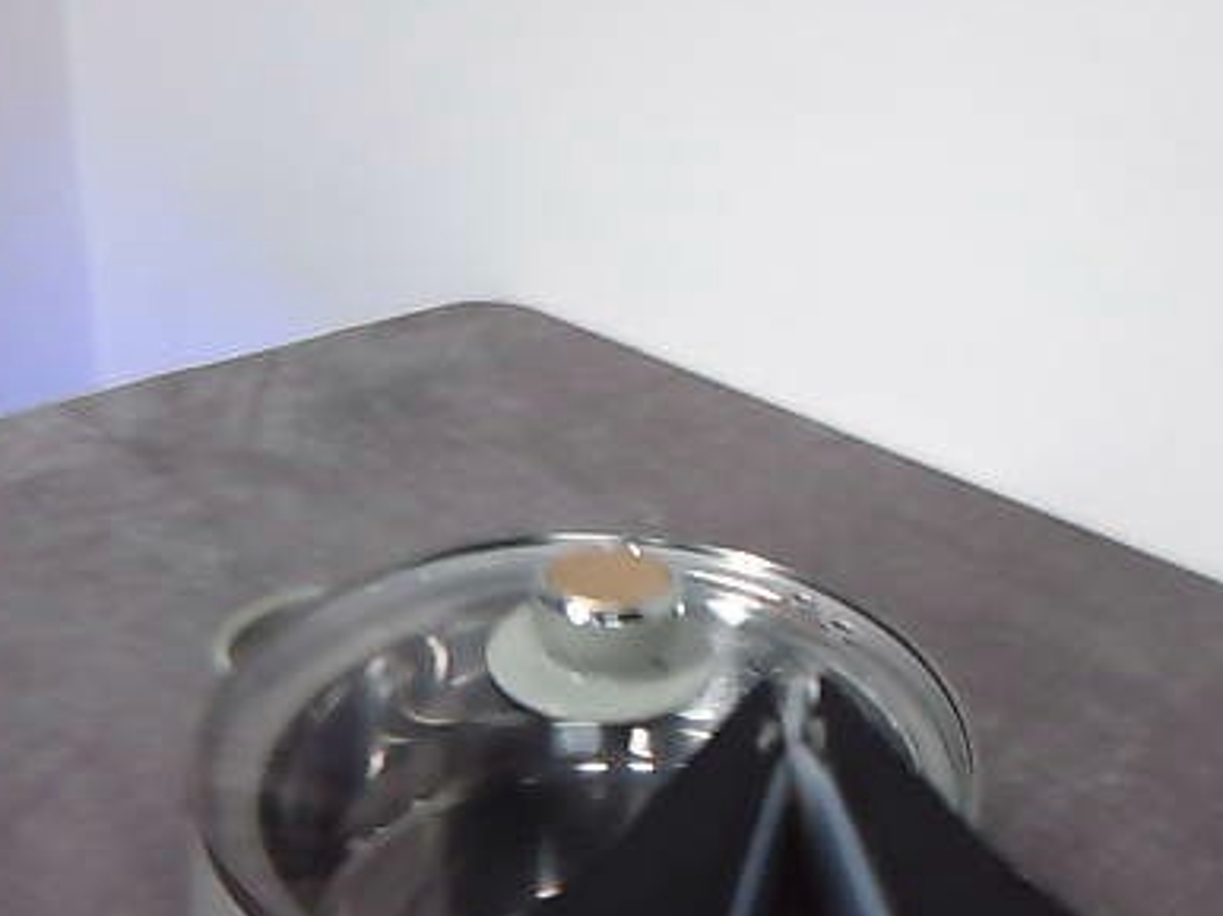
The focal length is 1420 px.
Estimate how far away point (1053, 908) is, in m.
0.088
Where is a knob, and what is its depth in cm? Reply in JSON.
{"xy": [609, 610], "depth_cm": 41.1}
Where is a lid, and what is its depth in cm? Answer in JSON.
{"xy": [441, 746], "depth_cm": 53.6}
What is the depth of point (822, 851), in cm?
10.4
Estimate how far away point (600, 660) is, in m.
0.417
